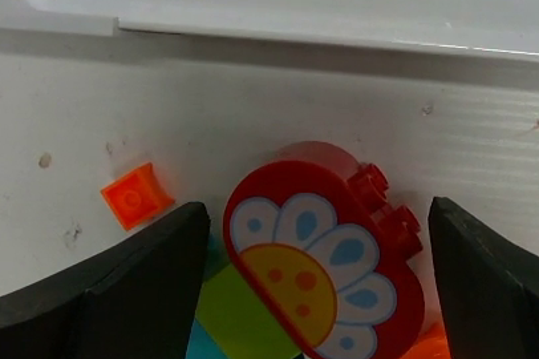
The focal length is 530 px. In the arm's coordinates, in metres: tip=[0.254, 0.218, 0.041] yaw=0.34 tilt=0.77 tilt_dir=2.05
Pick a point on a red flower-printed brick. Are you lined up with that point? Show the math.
Red flower-printed brick: at (327, 273)
Going straight down, the gripper lands at: (317, 211)
Gap right in the picture ≈ 0.004 m
Gap up in the picture ≈ -0.014 m
Picture right, in the arm's axes = (cos(yaw), sin(yaw)) = (cos(0.34), sin(0.34)) = (0.943, 0.333)
Picture up, in the arm's axes = (-sin(yaw), cos(yaw)) = (-0.333, 0.943)
Move = gap right × picture right + gap up × picture up = 0.004 × (0.943, 0.333) + (-0.014) × (-0.333, 0.943) = (0.008, -0.012) m
New position = tip + move = (0.254, 0.218) + (0.008, -0.012) = (0.262, 0.206) m
Distance to move = √(0.008² + (-0.012)²) = 0.014 m
Lined up (within 0.02 m)? 0.014 < 0.02, so yes
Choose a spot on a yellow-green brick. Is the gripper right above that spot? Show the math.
Yellow-green brick: at (240, 327)
Going straight down, the gripper lands at: (317, 211)
Gap right in the picture ≈ -0.020 m
Gap up in the picture ≈ -0.031 m
Picture right, in the arm's axes = (cos(yaw), sin(yaw)) = (cos(0.34), sin(0.34)) = (0.943, 0.333)
Picture up, in the arm's axes = (-sin(yaw), cos(yaw)) = (-0.333, 0.943)
Move = gap right × picture right + gap up × picture up = -0.020 × (0.943, 0.333) + (-0.031) × (-0.333, 0.943) = (-0.009, -0.036) m
New position = tip + move = (0.254, 0.218) + (-0.009, -0.036) = (0.245, 0.182) m
Distance to move = √((-0.009)² + (-0.036)²) = 0.037 m
Lined up (within 0.02 m)? 0.037 ≥ 0.02, so no
